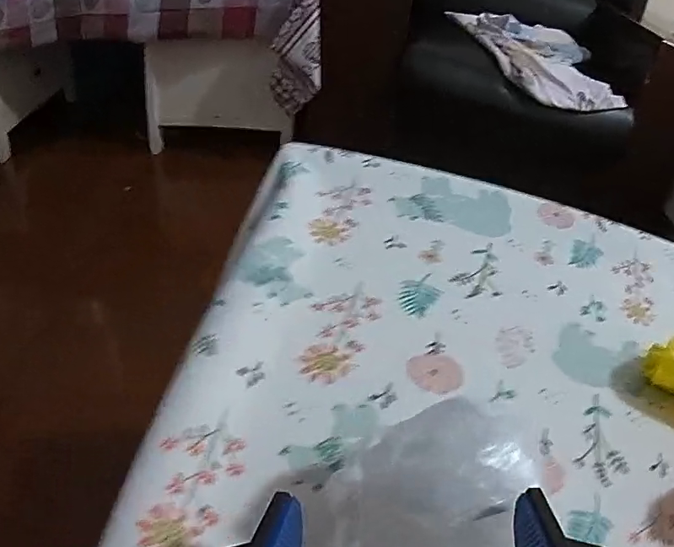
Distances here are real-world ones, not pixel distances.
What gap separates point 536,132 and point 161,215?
83.0cm

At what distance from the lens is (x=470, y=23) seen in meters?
1.16

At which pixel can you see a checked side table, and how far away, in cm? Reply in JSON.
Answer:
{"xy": [104, 3], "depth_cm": 100.9}

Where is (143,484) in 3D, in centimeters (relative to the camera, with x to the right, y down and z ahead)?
(-6.4, 6.4, 14.9)

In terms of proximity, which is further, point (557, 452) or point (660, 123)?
point (660, 123)

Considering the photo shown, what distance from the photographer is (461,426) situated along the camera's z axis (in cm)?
13.0

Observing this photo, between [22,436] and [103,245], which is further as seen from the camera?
[103,245]

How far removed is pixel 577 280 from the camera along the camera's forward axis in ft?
0.86

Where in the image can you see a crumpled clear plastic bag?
(433,484)

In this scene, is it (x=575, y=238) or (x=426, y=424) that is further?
(x=575, y=238)

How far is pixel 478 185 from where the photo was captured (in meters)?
0.30

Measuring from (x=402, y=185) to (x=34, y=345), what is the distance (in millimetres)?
802

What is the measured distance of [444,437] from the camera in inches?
5.03

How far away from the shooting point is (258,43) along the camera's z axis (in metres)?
1.10

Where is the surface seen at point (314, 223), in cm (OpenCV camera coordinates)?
(-1.2, -2.6, 26.8)

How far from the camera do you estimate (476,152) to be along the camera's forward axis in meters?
1.10

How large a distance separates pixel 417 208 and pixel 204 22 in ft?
3.27

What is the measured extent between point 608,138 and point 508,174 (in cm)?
24.8

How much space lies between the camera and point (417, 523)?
0.12 m
